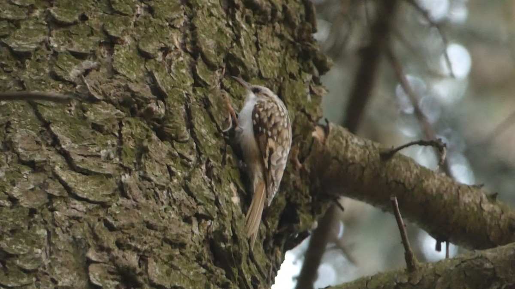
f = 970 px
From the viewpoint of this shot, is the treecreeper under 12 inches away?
nope
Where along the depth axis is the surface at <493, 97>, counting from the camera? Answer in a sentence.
The surface at <493, 97> is at a depth of 39 inches.
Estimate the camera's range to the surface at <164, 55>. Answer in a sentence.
The distance between the lens and the surface at <164, 55> is 23 inches.
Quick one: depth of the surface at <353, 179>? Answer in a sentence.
The distance from the camera to the surface at <353, 179> comes out to 28 inches.
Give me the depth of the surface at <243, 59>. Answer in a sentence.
The distance between the lens and the surface at <243, 59> is 25 inches.
